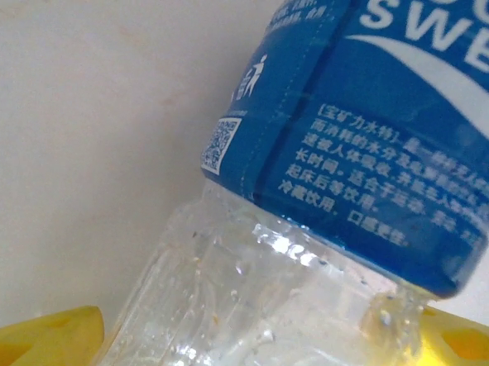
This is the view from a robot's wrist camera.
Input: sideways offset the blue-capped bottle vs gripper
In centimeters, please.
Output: 1.9 centimetres right
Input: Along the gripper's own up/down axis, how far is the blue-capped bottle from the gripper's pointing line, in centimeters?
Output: 4.4 centimetres up
